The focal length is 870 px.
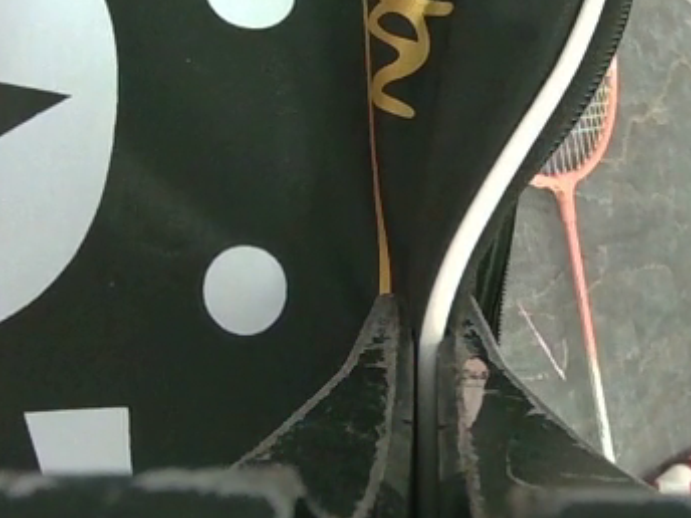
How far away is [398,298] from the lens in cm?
13.9

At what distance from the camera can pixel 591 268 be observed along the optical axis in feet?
1.902

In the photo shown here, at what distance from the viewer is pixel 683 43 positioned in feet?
2.305

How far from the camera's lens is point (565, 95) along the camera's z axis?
13.0cm

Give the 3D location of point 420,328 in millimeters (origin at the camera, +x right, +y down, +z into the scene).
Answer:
(11, 10, 124)

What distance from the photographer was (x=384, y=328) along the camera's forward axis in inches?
4.93

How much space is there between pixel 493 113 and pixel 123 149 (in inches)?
3.61

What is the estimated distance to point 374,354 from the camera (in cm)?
11.4

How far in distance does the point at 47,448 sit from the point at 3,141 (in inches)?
2.60

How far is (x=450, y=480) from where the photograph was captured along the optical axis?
0.080m

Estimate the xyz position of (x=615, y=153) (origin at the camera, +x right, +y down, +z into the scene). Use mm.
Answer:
(196, -76, 609)

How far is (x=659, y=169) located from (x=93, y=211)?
55.5 centimetres

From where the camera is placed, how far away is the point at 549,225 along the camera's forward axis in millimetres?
546

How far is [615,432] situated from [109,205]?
1.569 ft

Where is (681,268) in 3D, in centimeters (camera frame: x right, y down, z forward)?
(27.2, 0.8, 67.7)

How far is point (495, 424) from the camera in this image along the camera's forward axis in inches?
3.54
